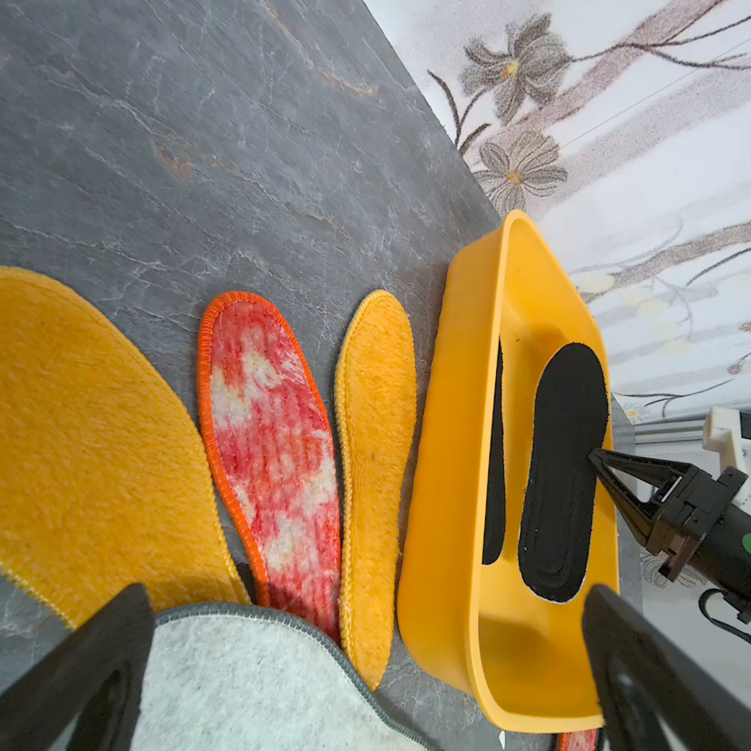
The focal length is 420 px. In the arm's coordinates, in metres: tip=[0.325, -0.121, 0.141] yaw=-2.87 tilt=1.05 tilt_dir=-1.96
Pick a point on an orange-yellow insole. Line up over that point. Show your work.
Orange-yellow insole: at (58, 434)
Spot straight below the gripper: (161, 560)
Error right in the image ≈ -0.042 m
Error up in the image ≈ 0.045 m
Image right, in the arm's axes = (cos(yaw), sin(yaw)) = (cos(-2.87), sin(-2.87)) = (-0.963, -0.268)
Image up, in the arm's axes = (-sin(yaw), cos(yaw)) = (0.268, -0.963)
Move = error right × image right + error up × image up = -0.042 × (-0.963, -0.268) + 0.045 × (0.268, -0.963) = (0.053, -0.032) m
Goal = tip + move = (0.325, -0.121) + (0.053, -0.032) = (0.378, -0.153) m
Length of the move = √(0.053² + (-0.032)²) = 0.062 m
Lined up before moving (within 0.02 m)? 0.062 ≥ 0.02, so no
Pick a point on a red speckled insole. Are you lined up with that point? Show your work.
Red speckled insole: at (267, 434)
Spot straight below the gripper: (161, 560)
Error right in the image ≈ 0.047 m
Error up in the image ≈ 0.054 m
Image right, in the arm's axes = (cos(yaw), sin(yaw)) = (cos(-2.87), sin(-2.87)) = (-0.963, -0.268)
Image up, in the arm's axes = (-sin(yaw), cos(yaw)) = (0.268, -0.963)
Move = error right × image right + error up × image up = 0.047 × (-0.963, -0.268) + 0.054 × (0.268, -0.963) = (-0.031, -0.065) m
Goal = tip + move = (0.325, -0.121) + (-0.031, -0.065) = (0.294, -0.186) m
Length of the move = √((-0.031)² + (-0.065)²) = 0.072 m
Lined up (within 0.02 m)? 0.072 ≥ 0.02, so no
